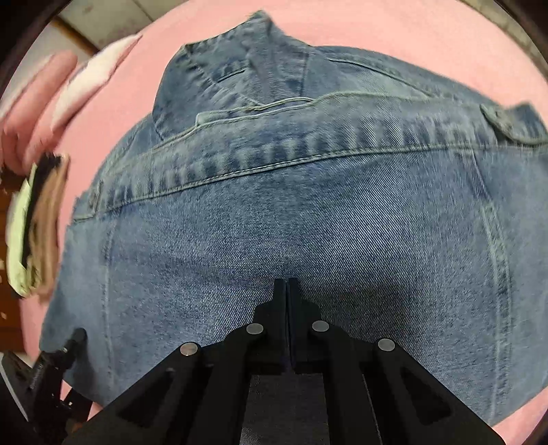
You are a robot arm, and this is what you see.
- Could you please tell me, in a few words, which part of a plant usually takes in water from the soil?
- The roots
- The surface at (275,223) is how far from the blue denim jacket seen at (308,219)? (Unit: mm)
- Estimated: 21 millimeters.
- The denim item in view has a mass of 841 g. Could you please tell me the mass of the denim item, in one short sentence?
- The denim item has a mass of 841 g.
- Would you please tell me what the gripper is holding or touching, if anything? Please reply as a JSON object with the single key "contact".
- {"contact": "blue denim fabric"}
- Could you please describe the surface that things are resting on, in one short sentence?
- Things are resting on a pink surface that looks like cloth.
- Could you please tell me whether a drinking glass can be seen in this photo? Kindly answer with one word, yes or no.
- No
